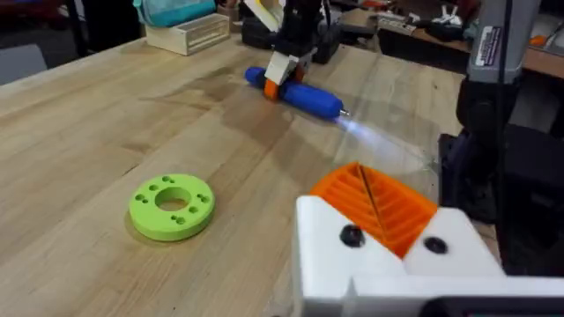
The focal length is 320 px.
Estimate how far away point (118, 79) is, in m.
0.599
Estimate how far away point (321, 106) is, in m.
0.569
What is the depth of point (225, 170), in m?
0.433
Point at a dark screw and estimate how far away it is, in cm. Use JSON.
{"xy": [351, 233], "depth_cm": 10.9}
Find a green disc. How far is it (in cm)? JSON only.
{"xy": [167, 225], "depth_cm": 32.3}
